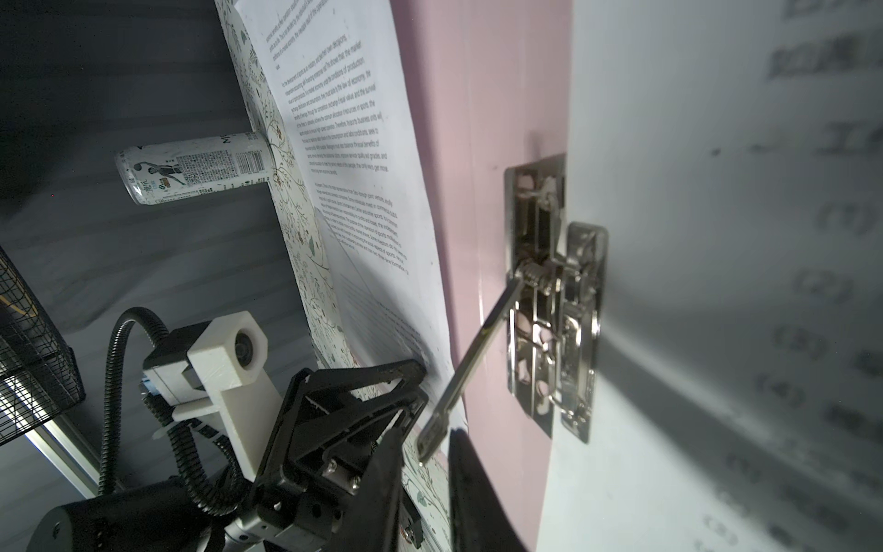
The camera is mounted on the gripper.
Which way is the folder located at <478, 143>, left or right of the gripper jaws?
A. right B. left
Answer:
A. right
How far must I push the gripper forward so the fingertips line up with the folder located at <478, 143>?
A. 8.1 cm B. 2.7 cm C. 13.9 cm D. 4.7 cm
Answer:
D. 4.7 cm
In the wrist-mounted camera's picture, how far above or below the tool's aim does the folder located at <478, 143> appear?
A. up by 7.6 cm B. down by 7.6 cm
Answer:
A. up by 7.6 cm
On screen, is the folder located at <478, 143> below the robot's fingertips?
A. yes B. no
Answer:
B. no
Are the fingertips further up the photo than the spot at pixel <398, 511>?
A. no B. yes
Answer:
B. yes
